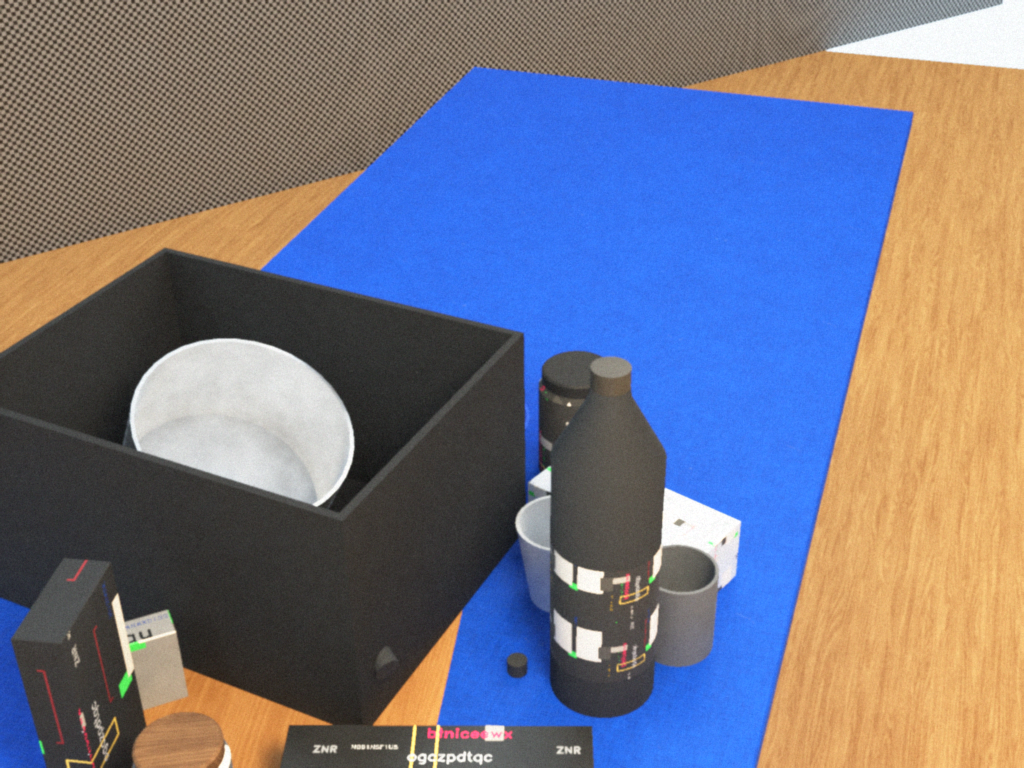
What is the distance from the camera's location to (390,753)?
1.009 meters

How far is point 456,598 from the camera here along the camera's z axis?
1.216 m

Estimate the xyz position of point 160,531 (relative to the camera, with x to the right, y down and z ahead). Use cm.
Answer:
(-28.1, 11.8, 109.6)

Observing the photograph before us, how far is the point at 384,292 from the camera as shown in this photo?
1.749 m

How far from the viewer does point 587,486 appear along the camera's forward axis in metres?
1.002

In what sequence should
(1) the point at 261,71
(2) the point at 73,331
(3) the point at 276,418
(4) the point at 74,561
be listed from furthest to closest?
1. (1) the point at 261,71
2. (3) the point at 276,418
3. (2) the point at 73,331
4. (4) the point at 74,561

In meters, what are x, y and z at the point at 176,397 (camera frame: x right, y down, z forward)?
(-0.320, 0.013, 1.307)

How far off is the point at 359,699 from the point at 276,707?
92 millimetres

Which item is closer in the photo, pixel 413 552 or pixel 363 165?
pixel 413 552

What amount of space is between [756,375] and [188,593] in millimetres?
728

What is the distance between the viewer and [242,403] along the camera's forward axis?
1.347 meters

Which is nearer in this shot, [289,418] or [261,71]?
[289,418]

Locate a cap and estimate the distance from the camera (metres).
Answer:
(517, 665), 1.157 metres

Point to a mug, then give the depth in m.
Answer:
(686, 610), 1.138 m

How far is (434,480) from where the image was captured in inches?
43.98

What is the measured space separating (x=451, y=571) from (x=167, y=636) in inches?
9.64

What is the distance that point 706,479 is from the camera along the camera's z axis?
1.400m

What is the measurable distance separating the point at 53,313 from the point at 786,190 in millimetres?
2328

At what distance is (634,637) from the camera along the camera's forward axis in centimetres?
108.3
